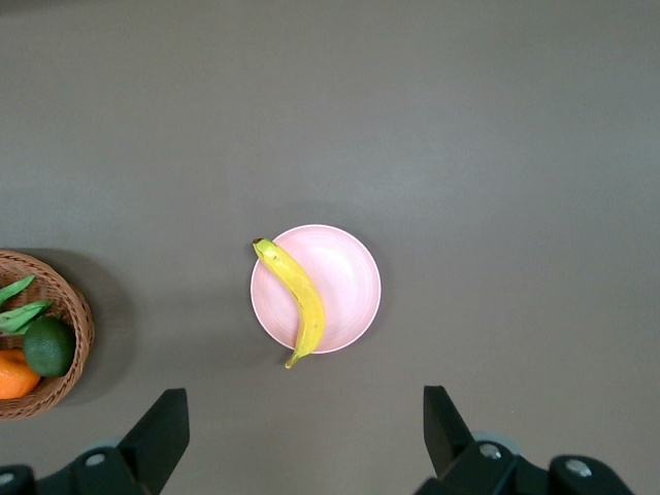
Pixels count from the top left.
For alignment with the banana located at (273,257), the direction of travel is left.
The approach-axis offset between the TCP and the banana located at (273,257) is 0.415 metres.
